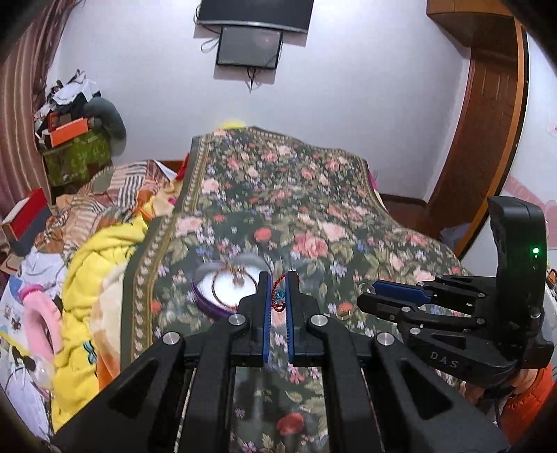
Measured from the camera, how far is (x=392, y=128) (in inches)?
59.92

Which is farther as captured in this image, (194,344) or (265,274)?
(265,274)

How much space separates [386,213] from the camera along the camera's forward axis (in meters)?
0.734

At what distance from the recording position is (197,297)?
0.225m

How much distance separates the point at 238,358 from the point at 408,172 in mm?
2265

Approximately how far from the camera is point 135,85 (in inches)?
39.71

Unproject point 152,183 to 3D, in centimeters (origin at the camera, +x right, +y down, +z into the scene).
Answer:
(-56.7, -18.5, 82.5)

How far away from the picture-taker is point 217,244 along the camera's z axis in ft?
1.054

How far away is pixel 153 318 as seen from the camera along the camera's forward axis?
211 mm

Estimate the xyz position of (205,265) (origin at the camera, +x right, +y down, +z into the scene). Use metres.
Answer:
(-0.092, 0.051, 0.252)

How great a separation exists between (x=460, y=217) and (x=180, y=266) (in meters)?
2.159

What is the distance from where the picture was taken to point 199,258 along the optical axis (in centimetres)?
29.1

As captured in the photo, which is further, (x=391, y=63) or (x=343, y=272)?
(x=391, y=63)

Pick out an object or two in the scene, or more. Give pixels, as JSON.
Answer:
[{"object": "wooden door", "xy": [487, 121]}, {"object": "small ring", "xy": [343, 309]}, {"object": "floral bedspread", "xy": [313, 209]}]

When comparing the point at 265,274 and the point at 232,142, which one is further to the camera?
the point at 232,142

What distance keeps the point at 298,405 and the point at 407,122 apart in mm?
2051

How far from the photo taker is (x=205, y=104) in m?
1.239

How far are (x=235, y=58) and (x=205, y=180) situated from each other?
1033 mm
